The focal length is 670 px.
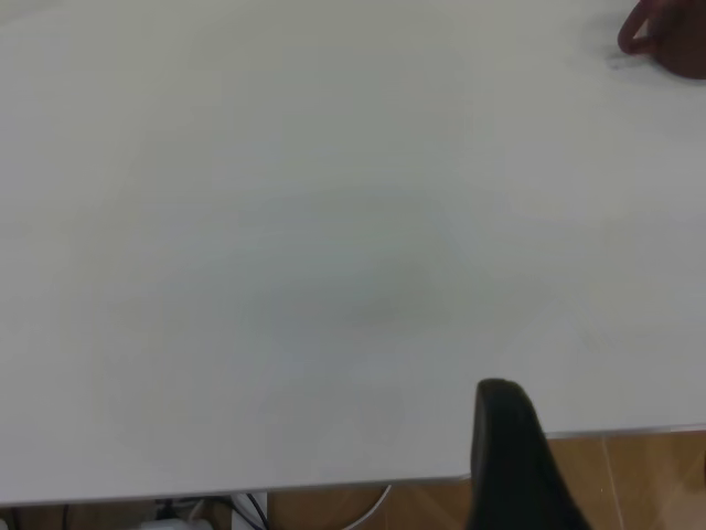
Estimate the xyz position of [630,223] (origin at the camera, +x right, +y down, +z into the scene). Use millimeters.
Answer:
(209, -38, 527)

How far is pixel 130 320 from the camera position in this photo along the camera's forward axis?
1.638 ft

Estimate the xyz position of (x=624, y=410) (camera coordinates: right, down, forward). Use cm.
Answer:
(17.9, 9.3, 46.1)

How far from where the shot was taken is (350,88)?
0.593 m

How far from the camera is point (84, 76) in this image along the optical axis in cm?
60.4

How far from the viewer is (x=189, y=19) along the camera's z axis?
63.4 centimetres

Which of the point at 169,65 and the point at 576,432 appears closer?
the point at 576,432

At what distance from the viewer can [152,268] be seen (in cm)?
51.8

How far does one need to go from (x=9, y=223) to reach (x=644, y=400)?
492 millimetres

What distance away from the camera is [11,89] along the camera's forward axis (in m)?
0.598

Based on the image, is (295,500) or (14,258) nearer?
(14,258)

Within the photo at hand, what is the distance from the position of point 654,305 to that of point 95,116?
1.562 feet

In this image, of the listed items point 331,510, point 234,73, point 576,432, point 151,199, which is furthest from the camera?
point 331,510

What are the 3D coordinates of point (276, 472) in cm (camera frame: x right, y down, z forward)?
(-5.6, 13.2, 44.9)

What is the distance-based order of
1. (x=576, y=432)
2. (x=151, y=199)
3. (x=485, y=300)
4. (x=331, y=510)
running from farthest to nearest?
(x=331, y=510), (x=151, y=199), (x=485, y=300), (x=576, y=432)

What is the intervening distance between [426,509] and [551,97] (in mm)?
945

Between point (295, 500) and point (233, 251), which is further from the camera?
point (295, 500)

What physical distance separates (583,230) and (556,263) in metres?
0.037

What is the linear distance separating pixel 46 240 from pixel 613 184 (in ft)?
1.471

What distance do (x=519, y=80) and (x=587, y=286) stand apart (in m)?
0.203

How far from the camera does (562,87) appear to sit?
23.17 inches

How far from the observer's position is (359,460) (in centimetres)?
45.0

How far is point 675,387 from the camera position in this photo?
46.8cm
